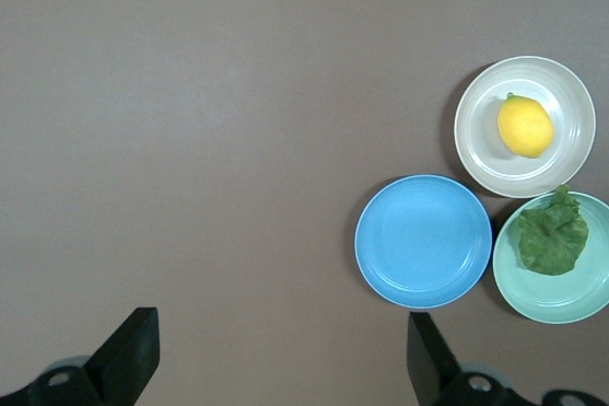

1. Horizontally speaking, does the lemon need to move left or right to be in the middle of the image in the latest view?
left
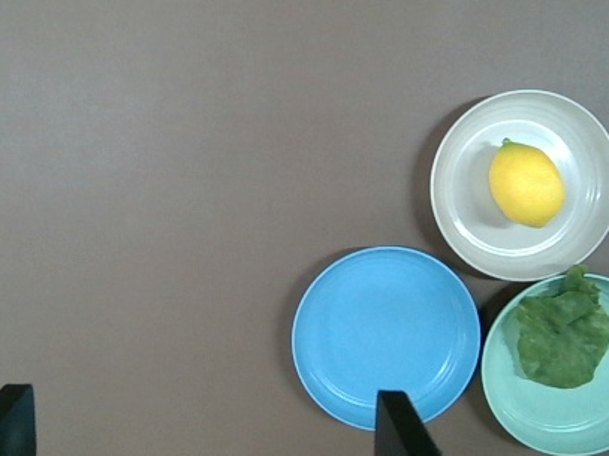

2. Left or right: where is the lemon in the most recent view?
right
